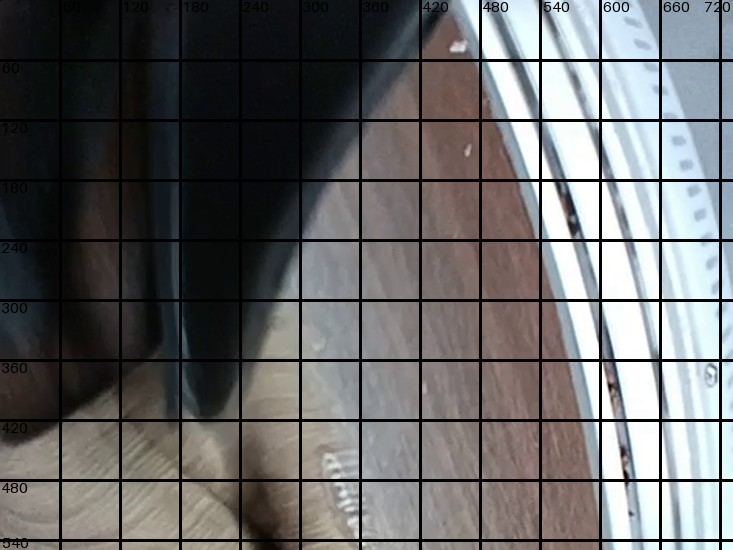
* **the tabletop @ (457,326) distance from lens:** 12 cm
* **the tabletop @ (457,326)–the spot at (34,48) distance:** 11 cm
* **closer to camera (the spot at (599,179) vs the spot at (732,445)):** the spot at (599,179)
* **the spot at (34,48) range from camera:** 8 cm
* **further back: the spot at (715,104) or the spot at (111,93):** the spot at (715,104)
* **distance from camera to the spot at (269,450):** 9 cm
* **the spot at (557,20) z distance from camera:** 17 cm
